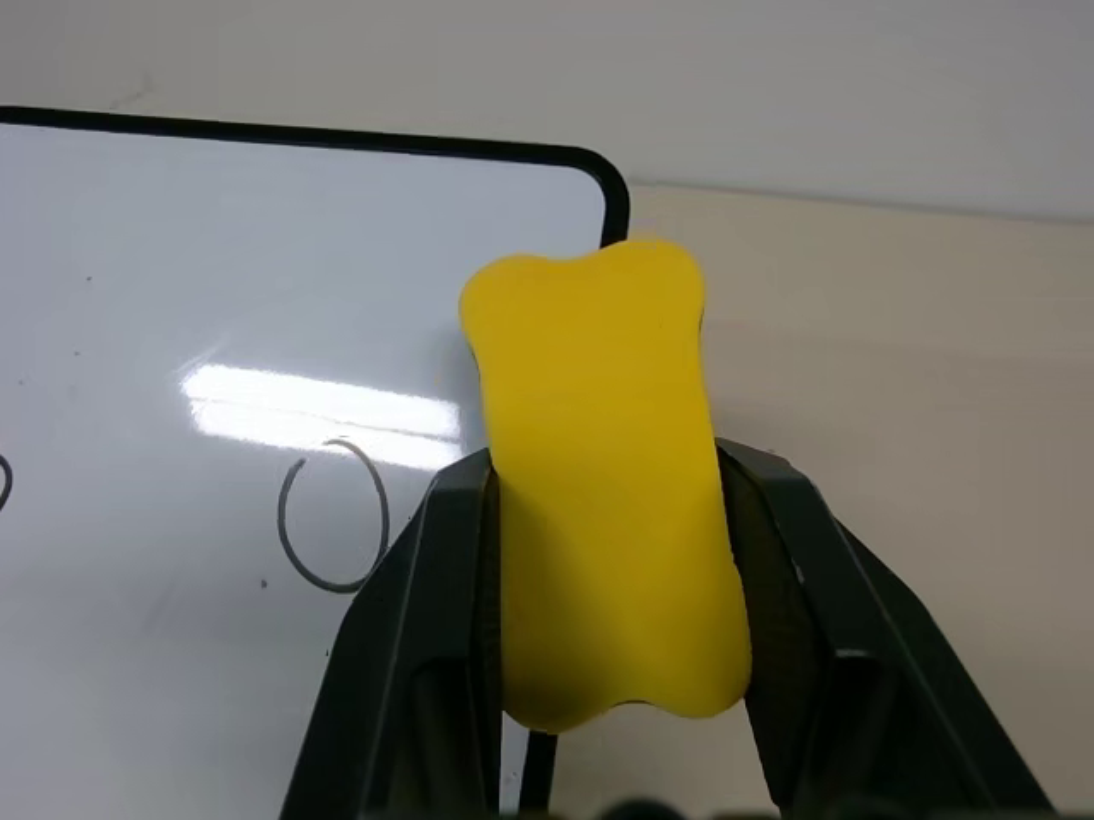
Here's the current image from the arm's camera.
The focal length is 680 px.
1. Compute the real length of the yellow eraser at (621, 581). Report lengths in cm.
Around 6.2 cm long.
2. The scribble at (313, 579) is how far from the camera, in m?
Looks like 0.132 m.
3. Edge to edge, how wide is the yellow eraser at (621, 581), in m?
Maybe 0.028 m.
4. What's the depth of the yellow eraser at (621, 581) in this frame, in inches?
I'd say 3.3 in.
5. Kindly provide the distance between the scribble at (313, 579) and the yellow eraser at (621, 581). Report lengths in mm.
Close to 74 mm.
